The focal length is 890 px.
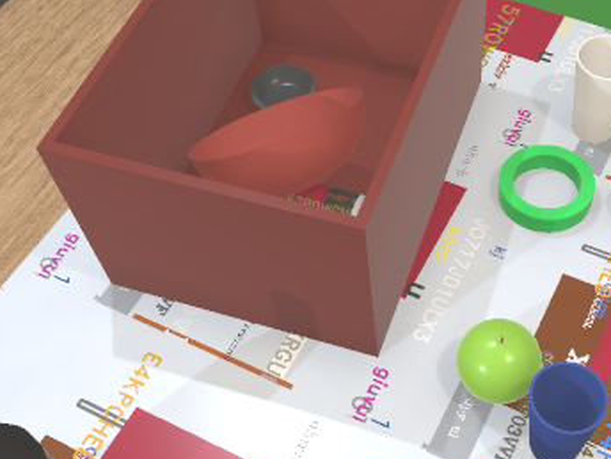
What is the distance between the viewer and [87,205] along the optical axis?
84.9 centimetres

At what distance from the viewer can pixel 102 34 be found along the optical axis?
2640 mm

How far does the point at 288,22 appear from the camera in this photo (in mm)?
1123

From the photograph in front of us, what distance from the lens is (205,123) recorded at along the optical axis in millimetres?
1070

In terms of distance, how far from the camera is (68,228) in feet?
3.365

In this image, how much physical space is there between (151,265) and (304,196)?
6.75 inches

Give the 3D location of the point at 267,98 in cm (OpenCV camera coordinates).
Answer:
(-4.5, -15.9, 110.0)

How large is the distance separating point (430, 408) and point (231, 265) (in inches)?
9.21

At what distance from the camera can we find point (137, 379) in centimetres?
90.4

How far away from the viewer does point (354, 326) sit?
85.0cm

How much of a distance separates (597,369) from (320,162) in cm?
33.9

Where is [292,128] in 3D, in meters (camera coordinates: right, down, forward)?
(-0.014, -0.111, 0.991)

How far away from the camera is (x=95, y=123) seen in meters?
0.854

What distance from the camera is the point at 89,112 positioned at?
0.841m

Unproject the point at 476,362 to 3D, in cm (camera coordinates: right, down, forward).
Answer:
(15.6, 12.1, 79.7)
